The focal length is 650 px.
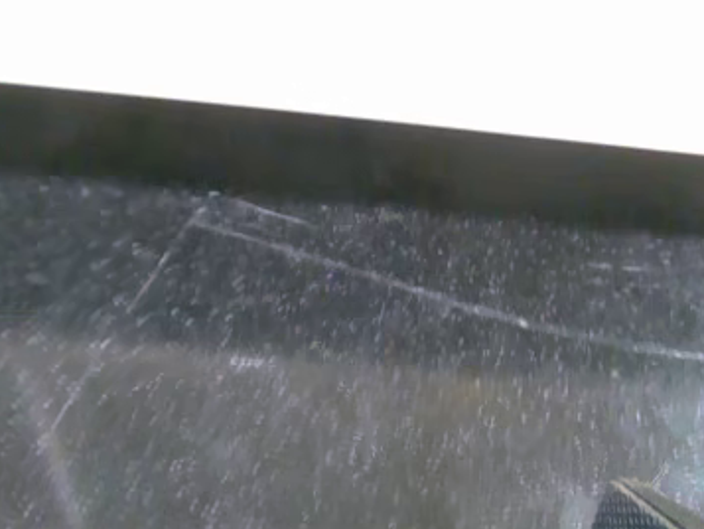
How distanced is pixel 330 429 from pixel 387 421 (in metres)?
0.022

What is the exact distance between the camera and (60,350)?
9.05 inches

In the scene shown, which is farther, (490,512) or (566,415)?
(566,415)

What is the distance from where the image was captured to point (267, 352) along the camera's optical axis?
0.248m

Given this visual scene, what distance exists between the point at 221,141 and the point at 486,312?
6.13 inches

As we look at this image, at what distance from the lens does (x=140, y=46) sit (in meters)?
0.218

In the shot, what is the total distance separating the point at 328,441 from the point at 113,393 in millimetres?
78

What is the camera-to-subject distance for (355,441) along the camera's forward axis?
228mm

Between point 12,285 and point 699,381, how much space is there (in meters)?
0.282

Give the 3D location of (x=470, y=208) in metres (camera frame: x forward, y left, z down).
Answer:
(0.331, -0.058, -0.028)

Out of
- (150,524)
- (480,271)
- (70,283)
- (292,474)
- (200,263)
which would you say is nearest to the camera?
(150,524)

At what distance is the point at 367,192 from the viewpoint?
32.5 centimetres

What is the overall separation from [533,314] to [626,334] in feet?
0.133

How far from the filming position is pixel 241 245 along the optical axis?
0.935ft

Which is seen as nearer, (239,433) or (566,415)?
(239,433)

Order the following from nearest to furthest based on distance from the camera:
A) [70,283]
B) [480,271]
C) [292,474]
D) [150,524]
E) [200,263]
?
[150,524]
[292,474]
[70,283]
[200,263]
[480,271]

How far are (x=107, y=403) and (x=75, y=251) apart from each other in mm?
77

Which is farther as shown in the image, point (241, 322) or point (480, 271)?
point (480, 271)

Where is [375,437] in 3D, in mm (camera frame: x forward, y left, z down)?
(231, -8, 62)

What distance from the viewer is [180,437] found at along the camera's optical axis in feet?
0.706

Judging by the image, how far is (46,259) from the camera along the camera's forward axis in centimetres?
25.8

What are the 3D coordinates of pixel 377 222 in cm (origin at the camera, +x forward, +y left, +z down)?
(31.2, -1.1, -2.0)

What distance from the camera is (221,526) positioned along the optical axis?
0.197 metres
